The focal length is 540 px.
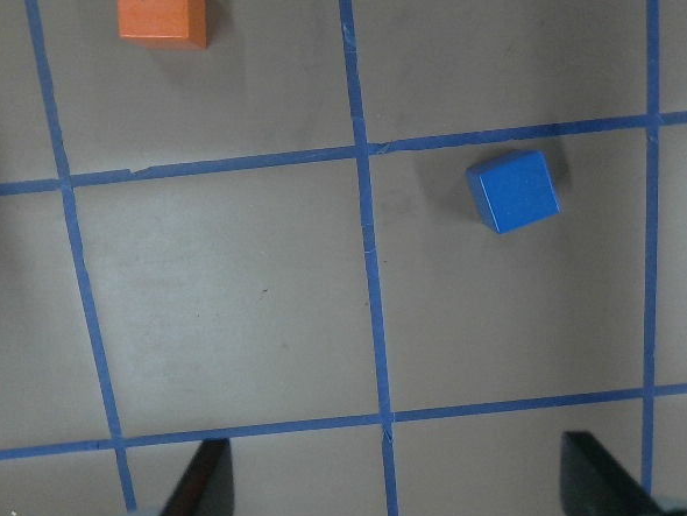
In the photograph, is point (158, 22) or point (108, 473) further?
point (108, 473)

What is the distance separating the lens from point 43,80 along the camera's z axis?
0.431 metres

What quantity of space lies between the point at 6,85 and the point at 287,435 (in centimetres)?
37.4

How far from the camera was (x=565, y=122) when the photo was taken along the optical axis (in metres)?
0.432

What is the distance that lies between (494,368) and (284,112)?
28.4 cm

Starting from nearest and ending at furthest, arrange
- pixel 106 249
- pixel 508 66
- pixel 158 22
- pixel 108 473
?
pixel 158 22 < pixel 508 66 < pixel 106 249 < pixel 108 473

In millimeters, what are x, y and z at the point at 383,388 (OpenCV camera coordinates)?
(36, 116, 483)

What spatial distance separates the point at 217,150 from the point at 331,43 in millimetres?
125

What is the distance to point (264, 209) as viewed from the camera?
0.451 m

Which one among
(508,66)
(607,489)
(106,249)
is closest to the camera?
(607,489)

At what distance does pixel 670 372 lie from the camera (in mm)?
477

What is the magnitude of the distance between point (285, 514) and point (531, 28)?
475 millimetres

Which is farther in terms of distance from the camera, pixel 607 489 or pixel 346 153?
pixel 346 153

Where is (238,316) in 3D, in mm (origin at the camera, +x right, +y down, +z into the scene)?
(-91, 50, 471)

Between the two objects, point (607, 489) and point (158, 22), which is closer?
point (607, 489)

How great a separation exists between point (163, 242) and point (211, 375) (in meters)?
0.124

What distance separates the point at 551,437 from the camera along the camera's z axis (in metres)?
0.492

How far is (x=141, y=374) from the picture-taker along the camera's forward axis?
48.3 cm

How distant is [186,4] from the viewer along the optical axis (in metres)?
0.373

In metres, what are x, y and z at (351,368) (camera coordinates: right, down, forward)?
(0.007, 0.098, 0.480)

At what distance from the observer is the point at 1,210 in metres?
0.454

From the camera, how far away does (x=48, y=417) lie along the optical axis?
1.618 ft

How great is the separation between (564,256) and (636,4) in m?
0.205
